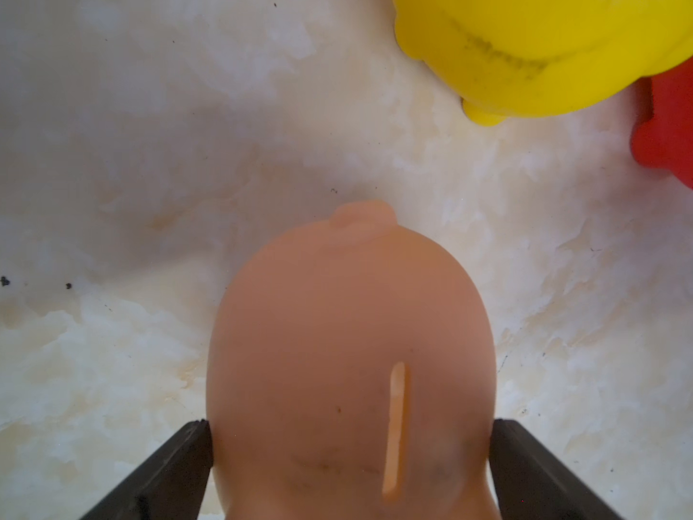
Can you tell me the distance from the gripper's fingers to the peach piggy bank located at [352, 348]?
3.4 cm
